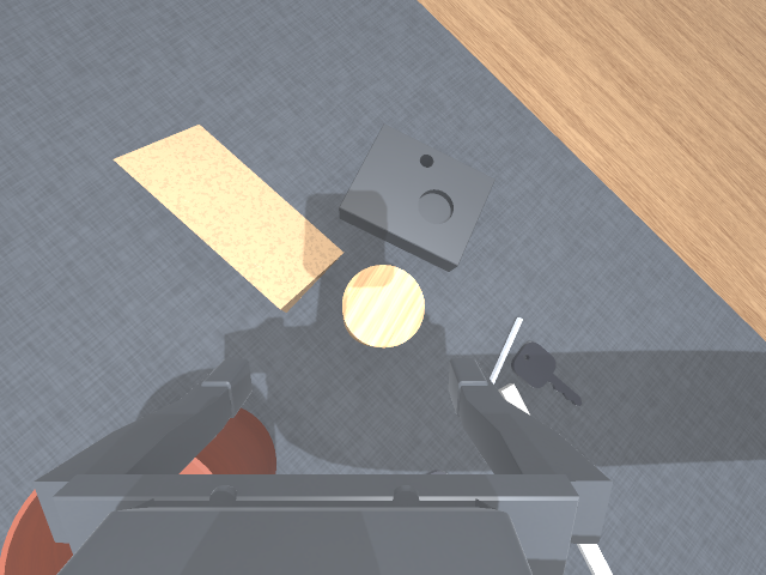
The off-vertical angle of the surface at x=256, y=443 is 0 deg.
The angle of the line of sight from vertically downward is 11 deg.
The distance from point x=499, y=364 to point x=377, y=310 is 96 mm.
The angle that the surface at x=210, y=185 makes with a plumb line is 68 deg.
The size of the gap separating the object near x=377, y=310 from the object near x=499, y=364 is 61 mm.
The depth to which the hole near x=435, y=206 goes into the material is 6 mm.
